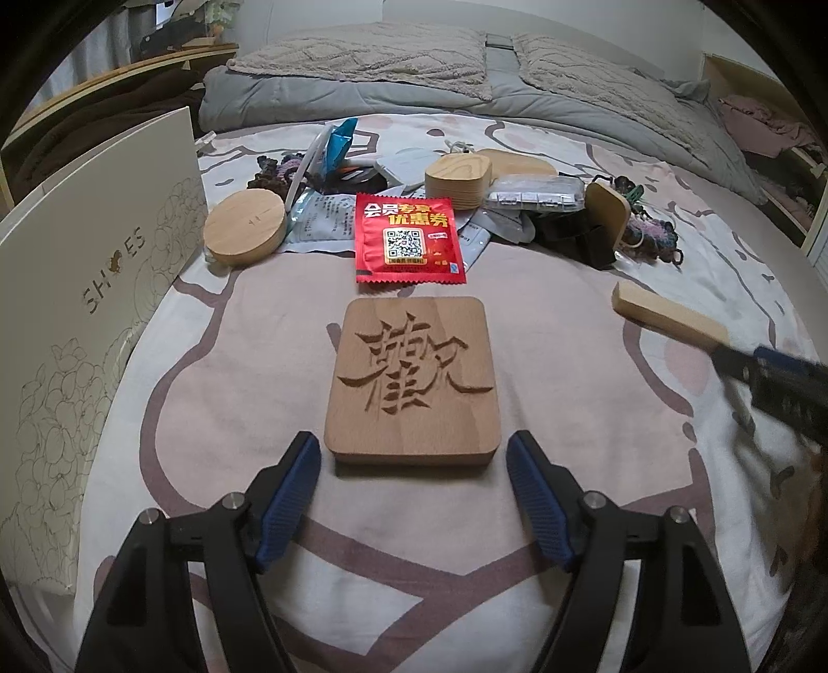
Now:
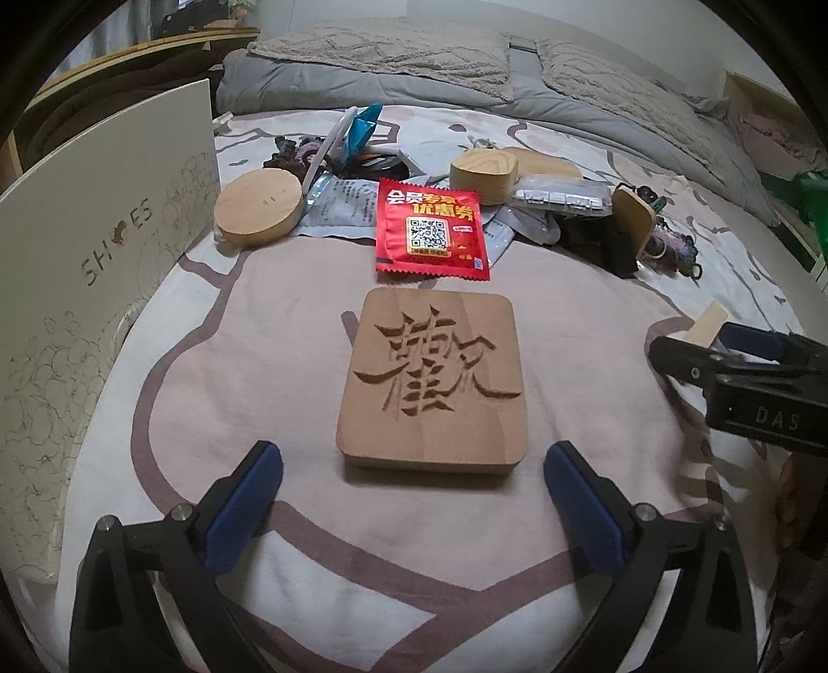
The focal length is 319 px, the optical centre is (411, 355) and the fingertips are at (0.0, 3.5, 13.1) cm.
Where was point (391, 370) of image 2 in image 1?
[371, 374]
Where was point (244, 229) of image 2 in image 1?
[232, 250]
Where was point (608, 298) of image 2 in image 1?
[582, 293]
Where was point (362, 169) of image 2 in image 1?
[342, 182]
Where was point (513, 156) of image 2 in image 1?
[486, 158]
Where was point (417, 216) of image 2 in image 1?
[393, 227]
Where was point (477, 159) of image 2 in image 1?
[450, 165]
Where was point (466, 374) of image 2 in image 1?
[440, 372]
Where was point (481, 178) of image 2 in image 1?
[454, 185]
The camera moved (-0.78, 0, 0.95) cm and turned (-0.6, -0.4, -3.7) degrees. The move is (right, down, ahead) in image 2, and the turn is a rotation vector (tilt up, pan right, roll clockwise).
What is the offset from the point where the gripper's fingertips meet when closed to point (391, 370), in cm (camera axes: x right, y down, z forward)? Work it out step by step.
In image 1: (371, 374)
Lens distortion: small
Corrected for the turn = (371, 374) rotated by (0.6, 0.4, 3.7) degrees = (372, 368)
Shift in x = 372 − 391 = -19 px
Pixels from centre = 372 − 411 = -39 px
Depth = (focal length × move right − pixels from centre × move ahead) ÷ shift = (319 × (-0.78) − (-39) × 0.95) ÷ (-19) = (-248.82 − (-37.05)) ÷ (-19) = -211.77 ÷ (-19) = 11.1 cm
Right of the camera = (x − centre x) × depth ÷ focal length = (391 − 411) × 11.1 ÷ 319 = -0.7 cm
Down from the camera = (y − centre y) × depth ÷ focal length = (370 − 355) × 11.1 ÷ 319 = 0.5 cm
From the fingertips = (right, down, depth) − fingertips = (-0.7, 0.5, 11.1) − (0.0, 3.5, 13.1) = (-0.7, -3.0, -2.0) cm
Would the fingertips close on that exact spot? no
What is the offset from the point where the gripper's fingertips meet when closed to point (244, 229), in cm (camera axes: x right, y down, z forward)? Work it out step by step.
In image 1: (232, 250)
Lens distortion: too large to triangulate
Depth by eye ≈ 17.7 cm
Right of the camera ≈ -11.0 cm
Down from the camera ≈ -8.3 cm
From the fingertips = (right, down, depth) − fingertips = (-11.0, -8.3, 17.7) − (0.0, 3.5, 13.1) = (-11.0, -11.8, 4.6) cm
Would the fingertips close on that exact spot? no
